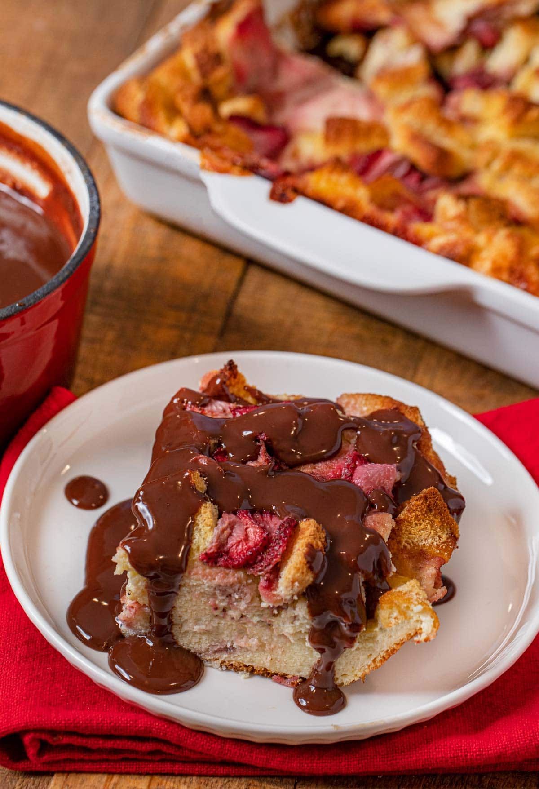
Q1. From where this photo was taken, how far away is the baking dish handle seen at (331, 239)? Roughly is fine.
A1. about 20 inches

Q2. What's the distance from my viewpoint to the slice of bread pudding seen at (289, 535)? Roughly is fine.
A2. about 15 inches

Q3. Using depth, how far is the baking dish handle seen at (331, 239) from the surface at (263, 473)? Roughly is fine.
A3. about 5 inches

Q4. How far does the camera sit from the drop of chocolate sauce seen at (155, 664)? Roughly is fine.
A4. about 16 inches

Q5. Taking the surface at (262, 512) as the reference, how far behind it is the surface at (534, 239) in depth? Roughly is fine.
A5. about 5 inches

